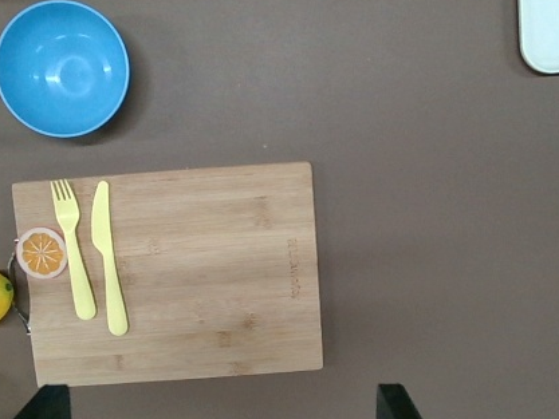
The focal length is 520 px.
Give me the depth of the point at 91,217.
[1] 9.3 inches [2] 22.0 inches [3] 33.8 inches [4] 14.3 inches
2
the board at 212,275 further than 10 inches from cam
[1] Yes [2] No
1
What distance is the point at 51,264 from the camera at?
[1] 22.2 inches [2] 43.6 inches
1
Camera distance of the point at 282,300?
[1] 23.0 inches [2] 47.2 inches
1
